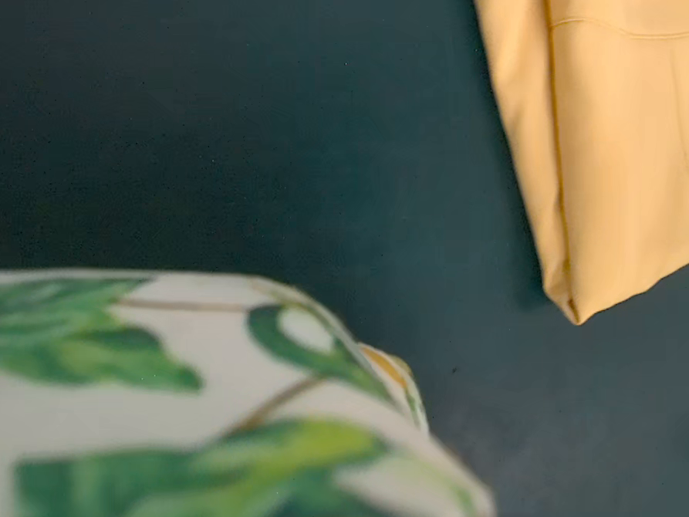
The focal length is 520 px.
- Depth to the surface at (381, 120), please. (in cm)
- 24.1 cm
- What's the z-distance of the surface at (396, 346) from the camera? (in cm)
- 24.8 cm
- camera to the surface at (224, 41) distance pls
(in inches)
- 8.5 in
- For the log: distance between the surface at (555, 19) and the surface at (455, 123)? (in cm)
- 7.2 cm
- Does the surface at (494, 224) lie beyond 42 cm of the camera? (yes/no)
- No
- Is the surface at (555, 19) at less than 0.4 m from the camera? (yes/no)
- Yes
